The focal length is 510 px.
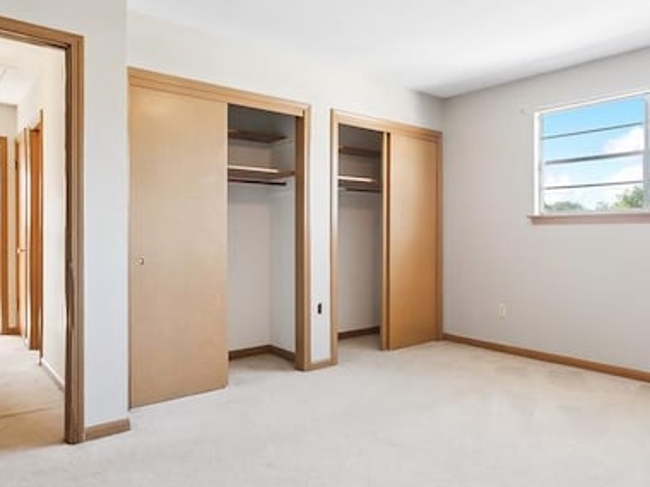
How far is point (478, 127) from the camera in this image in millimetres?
4901

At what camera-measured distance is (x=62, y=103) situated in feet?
12.0

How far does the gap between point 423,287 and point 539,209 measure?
1.42m

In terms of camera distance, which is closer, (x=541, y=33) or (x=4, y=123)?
(x=541, y=33)

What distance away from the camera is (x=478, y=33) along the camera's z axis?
351cm

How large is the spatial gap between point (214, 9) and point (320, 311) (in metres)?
2.37

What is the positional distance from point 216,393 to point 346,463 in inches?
59.4

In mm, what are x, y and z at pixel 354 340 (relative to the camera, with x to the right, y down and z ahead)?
(342, 1025, 5376)

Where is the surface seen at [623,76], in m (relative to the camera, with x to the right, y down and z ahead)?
(2.34, -1.31, 3.70)

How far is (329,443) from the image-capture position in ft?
9.01

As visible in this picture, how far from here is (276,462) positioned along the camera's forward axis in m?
2.55

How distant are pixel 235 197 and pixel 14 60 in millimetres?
1979

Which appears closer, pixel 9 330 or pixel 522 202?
pixel 522 202

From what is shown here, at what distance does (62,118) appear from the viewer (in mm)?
3742

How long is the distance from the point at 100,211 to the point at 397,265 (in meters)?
2.71

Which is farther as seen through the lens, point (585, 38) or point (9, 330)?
point (9, 330)

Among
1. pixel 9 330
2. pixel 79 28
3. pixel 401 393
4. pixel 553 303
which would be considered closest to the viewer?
pixel 79 28

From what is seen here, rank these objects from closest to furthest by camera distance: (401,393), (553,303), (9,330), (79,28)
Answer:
(79,28) < (401,393) < (553,303) < (9,330)

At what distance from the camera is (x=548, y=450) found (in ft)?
8.15

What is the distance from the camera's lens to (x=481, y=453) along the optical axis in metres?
2.51

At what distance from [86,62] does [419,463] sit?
8.98 ft

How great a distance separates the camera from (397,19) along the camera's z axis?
133 inches

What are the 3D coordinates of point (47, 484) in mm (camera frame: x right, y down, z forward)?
(-1200, 1068, 2475)
